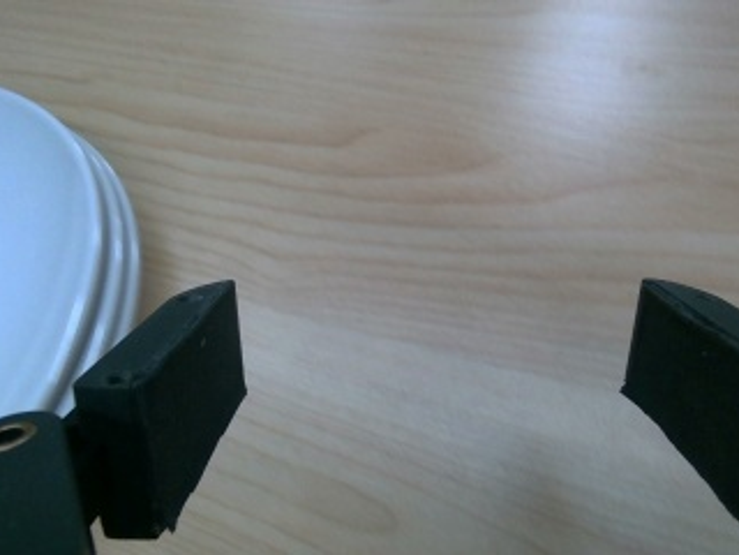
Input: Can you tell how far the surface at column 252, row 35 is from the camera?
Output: 9.4 inches
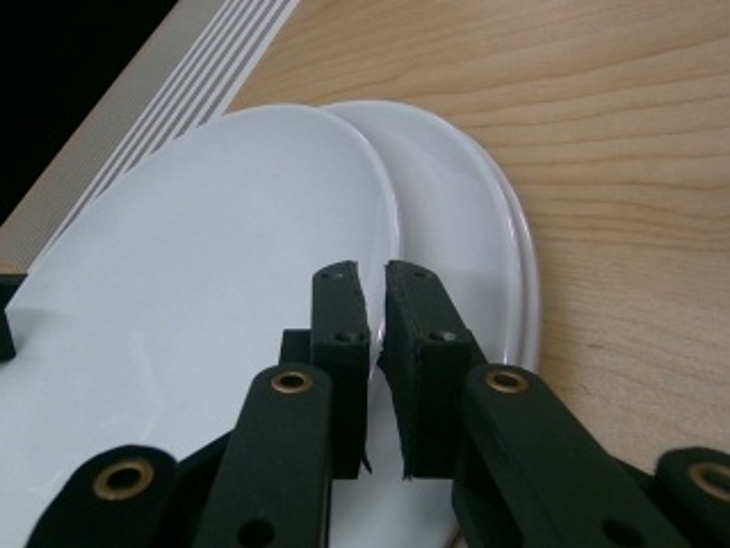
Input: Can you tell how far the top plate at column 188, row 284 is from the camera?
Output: 7.7 inches
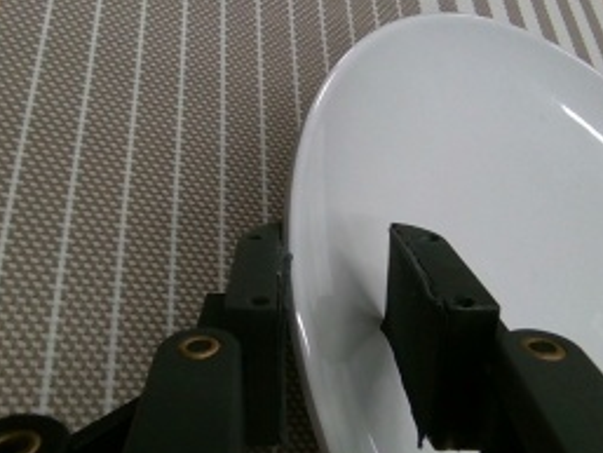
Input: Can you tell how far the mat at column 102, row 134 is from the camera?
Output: 5.3 inches
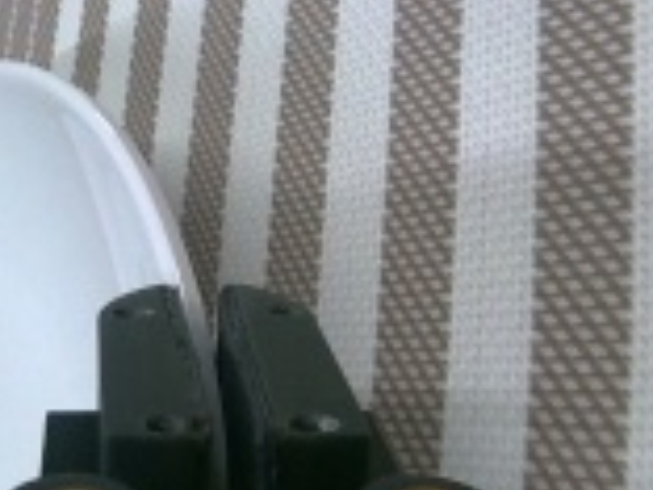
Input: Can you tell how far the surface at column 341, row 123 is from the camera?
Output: 5.7 inches
